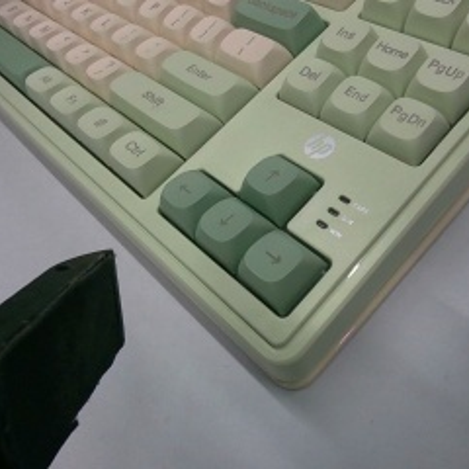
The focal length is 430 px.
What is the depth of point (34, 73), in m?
0.182
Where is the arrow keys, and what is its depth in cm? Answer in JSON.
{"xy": [239, 221], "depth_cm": 11.7}
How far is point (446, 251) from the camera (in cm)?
13.2
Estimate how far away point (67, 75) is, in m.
0.185
